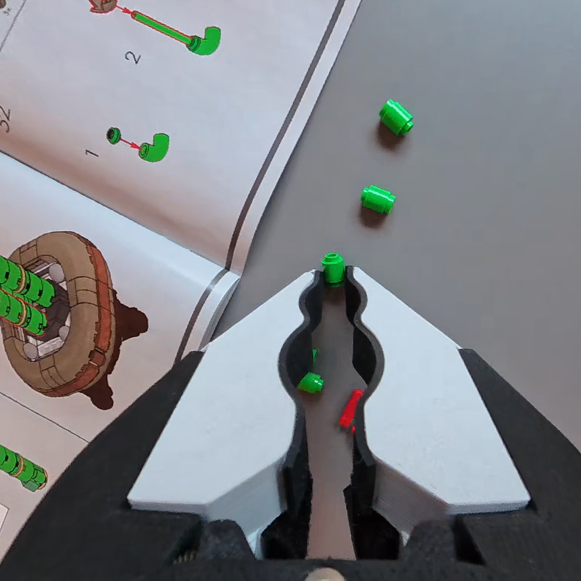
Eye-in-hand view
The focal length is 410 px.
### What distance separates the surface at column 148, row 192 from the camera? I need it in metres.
0.166 m

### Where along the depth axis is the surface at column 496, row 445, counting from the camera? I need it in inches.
2.7 in

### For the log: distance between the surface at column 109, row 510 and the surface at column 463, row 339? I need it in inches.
4.9 in

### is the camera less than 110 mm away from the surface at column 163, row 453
yes

